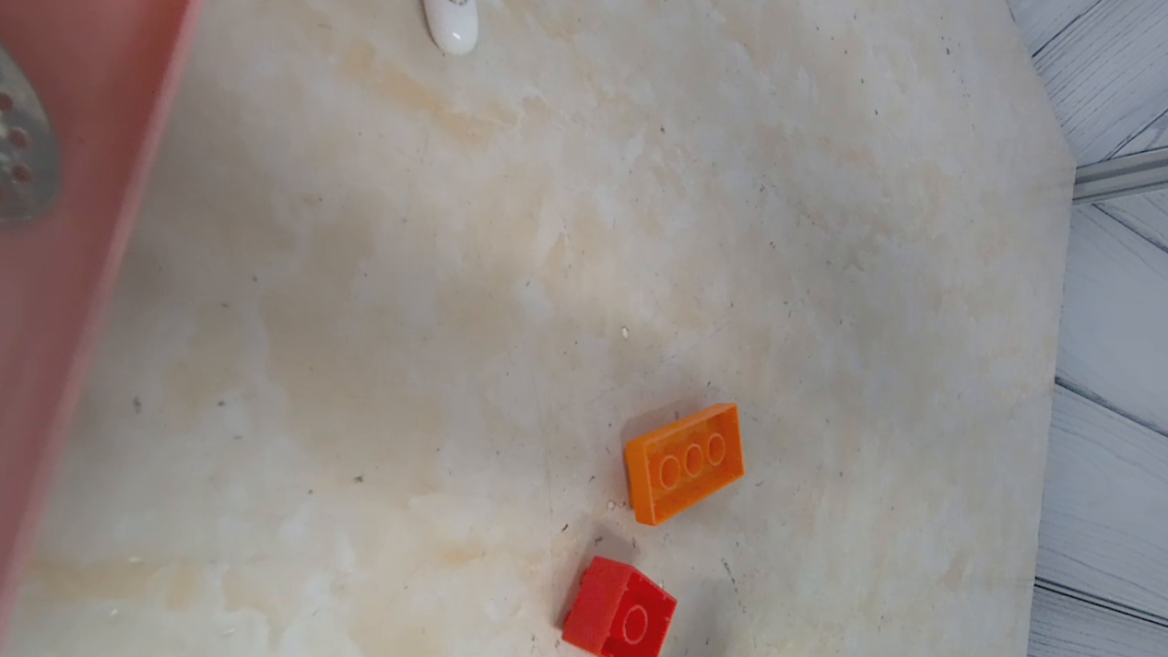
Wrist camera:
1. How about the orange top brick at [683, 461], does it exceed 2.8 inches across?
No
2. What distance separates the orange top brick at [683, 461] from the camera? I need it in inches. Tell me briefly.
9.8 inches, roughly.
